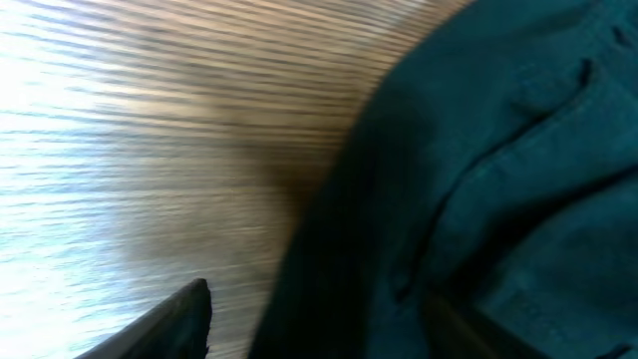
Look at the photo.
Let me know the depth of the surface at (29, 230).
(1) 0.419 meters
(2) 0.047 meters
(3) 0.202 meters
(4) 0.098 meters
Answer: (4) 0.098 meters
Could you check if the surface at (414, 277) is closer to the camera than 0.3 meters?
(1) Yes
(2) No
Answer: (1) Yes
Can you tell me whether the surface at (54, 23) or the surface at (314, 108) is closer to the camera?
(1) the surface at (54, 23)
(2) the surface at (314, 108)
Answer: (1) the surface at (54, 23)
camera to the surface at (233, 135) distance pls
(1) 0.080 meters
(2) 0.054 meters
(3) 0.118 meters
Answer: (3) 0.118 meters
